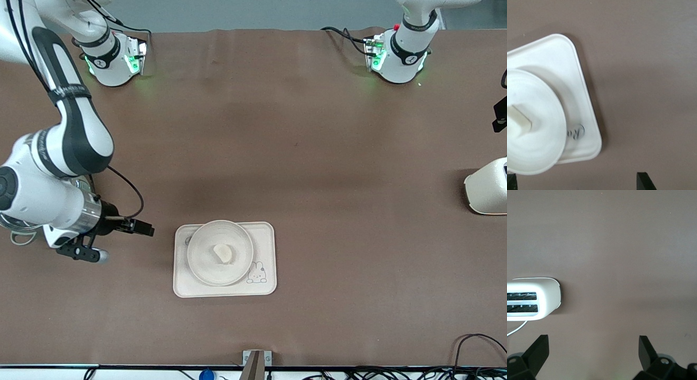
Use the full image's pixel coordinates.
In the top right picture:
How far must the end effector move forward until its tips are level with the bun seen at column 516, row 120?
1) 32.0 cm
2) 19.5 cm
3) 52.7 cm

2

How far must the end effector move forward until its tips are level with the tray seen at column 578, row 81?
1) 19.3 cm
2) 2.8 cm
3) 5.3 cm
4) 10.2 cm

1

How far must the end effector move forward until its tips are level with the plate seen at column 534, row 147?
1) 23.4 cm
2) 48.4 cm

1

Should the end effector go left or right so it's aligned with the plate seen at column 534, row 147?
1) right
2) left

2

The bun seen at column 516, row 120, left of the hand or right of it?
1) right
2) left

2

